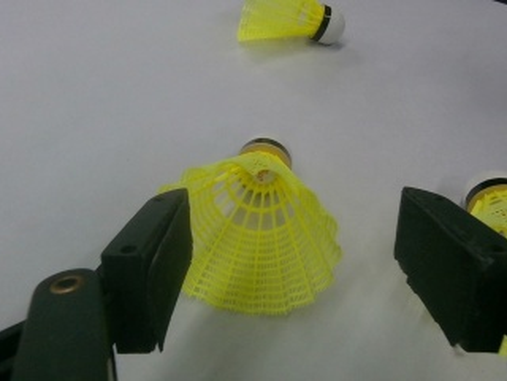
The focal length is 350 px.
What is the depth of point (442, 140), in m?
0.216
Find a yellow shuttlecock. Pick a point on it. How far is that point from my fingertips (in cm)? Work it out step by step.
Where the fingertips would meet: at (289, 213), depth ≈ 11.4 cm
Yellow shuttlecock: at (274, 19), depth ≈ 25.4 cm
Ahead = object depth - fingertip depth = 25.4 - 11.4 = 14.0 cm
Right of the fingertips ≈ 0.1 cm
Down from the fingertips ≈ -13.4 cm
Straight-line distance = √(ahead² + right² + down²) = √(14.0² + 0.1² + (-13.4)²) = 19.4 cm
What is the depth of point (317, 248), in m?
0.129
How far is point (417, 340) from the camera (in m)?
0.133
